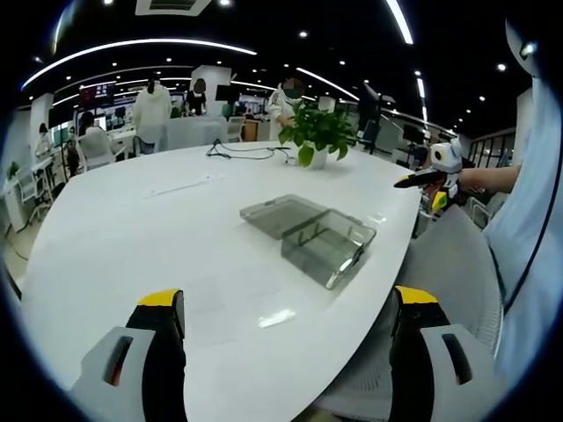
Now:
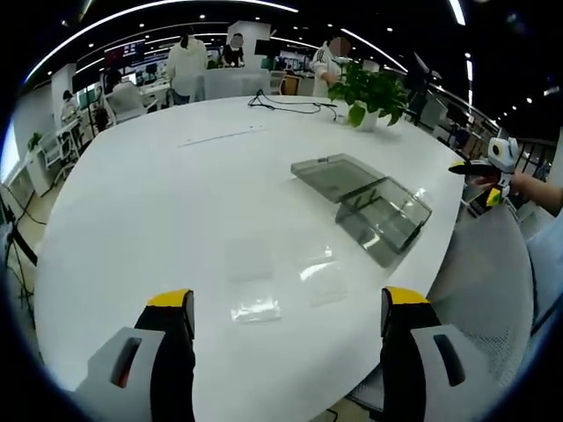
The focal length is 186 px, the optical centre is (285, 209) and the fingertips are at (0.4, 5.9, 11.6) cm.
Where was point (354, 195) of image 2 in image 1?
[296, 230]
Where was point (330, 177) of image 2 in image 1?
[276, 217]
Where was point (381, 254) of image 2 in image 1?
[326, 279]
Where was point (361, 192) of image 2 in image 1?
[305, 227]
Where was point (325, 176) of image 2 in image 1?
[272, 217]
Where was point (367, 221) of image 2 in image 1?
[311, 252]
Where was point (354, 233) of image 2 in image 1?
[298, 264]
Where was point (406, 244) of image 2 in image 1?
[351, 266]
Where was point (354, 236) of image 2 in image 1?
[299, 266]
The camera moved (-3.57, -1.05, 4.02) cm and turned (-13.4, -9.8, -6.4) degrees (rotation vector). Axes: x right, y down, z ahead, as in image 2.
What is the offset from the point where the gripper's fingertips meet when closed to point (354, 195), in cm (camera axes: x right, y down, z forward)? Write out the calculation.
In image 1: (296, 230)
Lens distortion: too large to triangulate
Estimated depth ≈ 28.3 cm
Right of the camera ≈ 10.9 cm
Down from the camera ≈ -2.3 cm
From the fingertips = (right, down, depth) - fingertips = (10.9, -2.3, 28.3) - (0.4, 5.9, 11.6) = (10.5, -8.2, 16.7) cm
If I closed now, would that point be between the fingertips? no
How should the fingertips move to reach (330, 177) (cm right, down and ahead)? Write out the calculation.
In image 1: (276, 217)
Lens distortion: too large to triangulate
Estimated depth ≈ 32.5 cm
Right of the camera ≈ 8.0 cm
Down from the camera ≈ -5.9 cm
From the fingertips = (right, down, depth) - fingertips = (8.0, -5.9, 32.5) - (0.4, 5.9, 11.6) = (7.6, -11.8, 20.9) cm
If I closed now, would that point be between the fingertips? no
